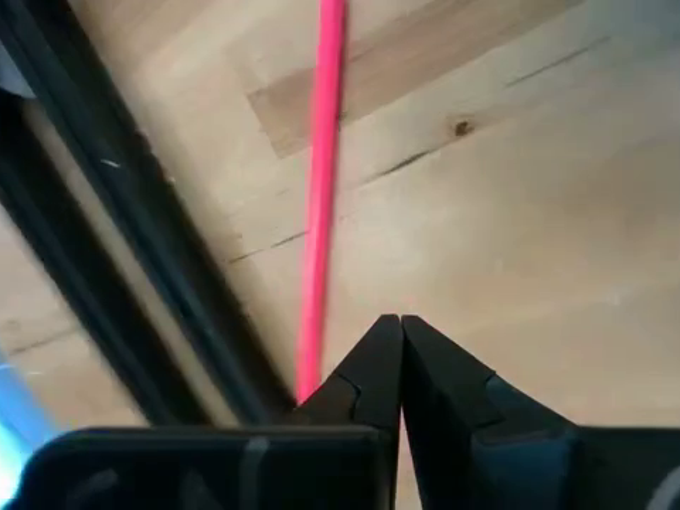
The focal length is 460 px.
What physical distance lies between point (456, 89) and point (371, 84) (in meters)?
0.028

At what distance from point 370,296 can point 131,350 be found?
0.121 m

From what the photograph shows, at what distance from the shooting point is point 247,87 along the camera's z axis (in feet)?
0.543

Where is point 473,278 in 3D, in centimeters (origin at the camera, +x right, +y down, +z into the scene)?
(4.8, 0.8, 16.1)

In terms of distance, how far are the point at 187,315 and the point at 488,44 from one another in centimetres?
15.3

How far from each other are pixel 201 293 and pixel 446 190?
10.7cm

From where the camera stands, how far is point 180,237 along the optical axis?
18.9cm

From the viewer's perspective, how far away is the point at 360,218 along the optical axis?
168mm

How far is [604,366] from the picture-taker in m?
0.155

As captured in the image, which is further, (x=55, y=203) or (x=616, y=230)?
(x=55, y=203)

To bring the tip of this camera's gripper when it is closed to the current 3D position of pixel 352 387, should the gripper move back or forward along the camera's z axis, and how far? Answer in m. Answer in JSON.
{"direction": "back", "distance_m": 0.040}

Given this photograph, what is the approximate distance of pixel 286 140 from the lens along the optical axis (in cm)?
16.8

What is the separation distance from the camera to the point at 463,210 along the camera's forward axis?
15.3 cm

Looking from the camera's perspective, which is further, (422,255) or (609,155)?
(422,255)

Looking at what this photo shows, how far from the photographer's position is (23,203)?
0.670 ft

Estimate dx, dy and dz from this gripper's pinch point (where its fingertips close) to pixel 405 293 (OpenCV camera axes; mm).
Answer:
(9, -5, 65)

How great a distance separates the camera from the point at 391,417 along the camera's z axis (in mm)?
60

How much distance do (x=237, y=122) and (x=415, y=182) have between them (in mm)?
70

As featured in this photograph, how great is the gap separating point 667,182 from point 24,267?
292 millimetres

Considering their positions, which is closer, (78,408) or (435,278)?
(435,278)

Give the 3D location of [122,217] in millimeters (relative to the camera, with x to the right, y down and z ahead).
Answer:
(-86, -15, 185)

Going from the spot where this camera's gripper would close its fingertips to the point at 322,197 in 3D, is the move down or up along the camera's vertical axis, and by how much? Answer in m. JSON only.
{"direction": "up", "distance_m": 0.041}

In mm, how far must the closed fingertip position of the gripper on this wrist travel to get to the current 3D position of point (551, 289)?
71

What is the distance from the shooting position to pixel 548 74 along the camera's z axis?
0.129 metres

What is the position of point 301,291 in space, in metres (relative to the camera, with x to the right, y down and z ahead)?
(-0.016, 0.015, 0.190)

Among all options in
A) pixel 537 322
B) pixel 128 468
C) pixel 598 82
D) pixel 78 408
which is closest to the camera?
pixel 128 468

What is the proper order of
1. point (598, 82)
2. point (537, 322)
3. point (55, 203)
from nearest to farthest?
point (598, 82) → point (537, 322) → point (55, 203)
